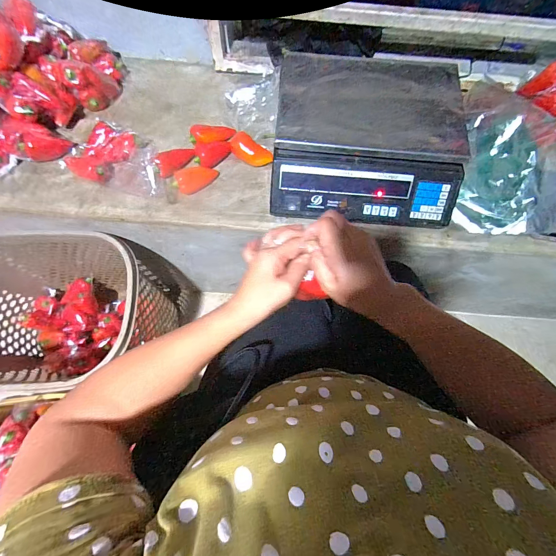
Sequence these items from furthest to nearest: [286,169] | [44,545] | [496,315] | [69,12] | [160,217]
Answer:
[496,315]
[69,12]
[160,217]
[286,169]
[44,545]

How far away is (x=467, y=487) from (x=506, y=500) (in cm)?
1.8

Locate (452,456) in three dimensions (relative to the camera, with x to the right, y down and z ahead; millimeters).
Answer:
(111, 114, 187)

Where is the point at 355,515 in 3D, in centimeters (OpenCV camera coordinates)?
(4.4, 13.7, 16.9)

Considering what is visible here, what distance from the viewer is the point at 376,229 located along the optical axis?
0.560 meters

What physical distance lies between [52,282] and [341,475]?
3.175 ft

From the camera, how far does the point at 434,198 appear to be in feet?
1.765

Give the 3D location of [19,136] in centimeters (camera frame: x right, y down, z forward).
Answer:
(-50.5, -27.7, 57.4)

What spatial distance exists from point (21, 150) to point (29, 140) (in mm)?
24

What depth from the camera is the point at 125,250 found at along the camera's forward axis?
0.593 metres

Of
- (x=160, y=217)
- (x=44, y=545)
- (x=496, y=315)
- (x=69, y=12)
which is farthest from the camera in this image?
(x=496, y=315)

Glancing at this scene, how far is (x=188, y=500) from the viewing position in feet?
0.563

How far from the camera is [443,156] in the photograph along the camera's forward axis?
0.507 m

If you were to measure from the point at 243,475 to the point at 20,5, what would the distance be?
0.869 meters

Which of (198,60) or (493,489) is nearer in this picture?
(493,489)

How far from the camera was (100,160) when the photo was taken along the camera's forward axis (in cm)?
56.8

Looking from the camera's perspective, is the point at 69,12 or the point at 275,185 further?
the point at 69,12

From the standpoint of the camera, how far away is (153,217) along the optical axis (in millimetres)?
576

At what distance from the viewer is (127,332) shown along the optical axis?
21.85 inches

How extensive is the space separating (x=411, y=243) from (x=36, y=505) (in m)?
0.595

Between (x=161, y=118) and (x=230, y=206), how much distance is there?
0.287m

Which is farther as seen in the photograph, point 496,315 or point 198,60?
point 496,315

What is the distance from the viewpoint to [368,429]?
21.7cm
